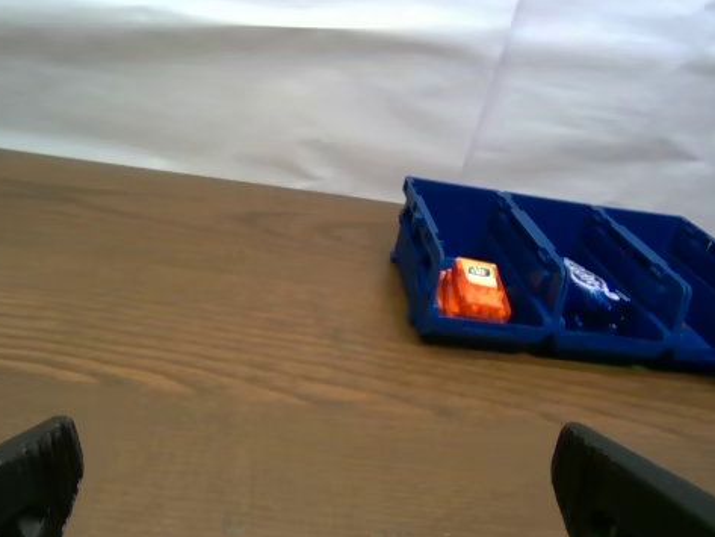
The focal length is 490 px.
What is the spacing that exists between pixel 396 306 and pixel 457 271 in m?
0.06

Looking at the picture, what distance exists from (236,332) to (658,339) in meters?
0.33

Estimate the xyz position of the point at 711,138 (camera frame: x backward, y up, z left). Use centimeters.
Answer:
(-62.2, 15.4, -41.5)

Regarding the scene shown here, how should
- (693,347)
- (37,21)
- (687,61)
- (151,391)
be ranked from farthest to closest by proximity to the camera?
(687,61), (37,21), (693,347), (151,391)

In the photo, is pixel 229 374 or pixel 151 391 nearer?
pixel 151 391

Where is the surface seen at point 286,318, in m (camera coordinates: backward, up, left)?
(-0.392, -0.040, 0.058)

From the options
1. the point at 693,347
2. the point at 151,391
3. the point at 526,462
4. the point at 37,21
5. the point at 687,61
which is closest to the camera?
the point at 151,391

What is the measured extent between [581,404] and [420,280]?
0.488 ft

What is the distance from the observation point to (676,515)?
68mm

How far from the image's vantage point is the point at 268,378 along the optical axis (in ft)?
1.09

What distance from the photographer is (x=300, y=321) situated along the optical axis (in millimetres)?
392

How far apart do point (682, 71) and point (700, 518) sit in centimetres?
64.5

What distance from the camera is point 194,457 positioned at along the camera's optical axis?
0.878 ft

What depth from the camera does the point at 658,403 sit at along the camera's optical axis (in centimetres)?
40.2

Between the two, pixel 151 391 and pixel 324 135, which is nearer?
pixel 151 391

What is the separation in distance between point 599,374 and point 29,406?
0.42m

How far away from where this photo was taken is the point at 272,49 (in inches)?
20.51

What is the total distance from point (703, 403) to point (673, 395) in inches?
0.87

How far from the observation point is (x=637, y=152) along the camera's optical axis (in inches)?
24.45

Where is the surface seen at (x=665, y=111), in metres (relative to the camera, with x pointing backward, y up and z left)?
(-0.597, 0.180, -0.351)

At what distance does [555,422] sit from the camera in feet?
1.17

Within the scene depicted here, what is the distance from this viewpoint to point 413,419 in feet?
1.09

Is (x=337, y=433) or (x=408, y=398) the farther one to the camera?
(x=408, y=398)
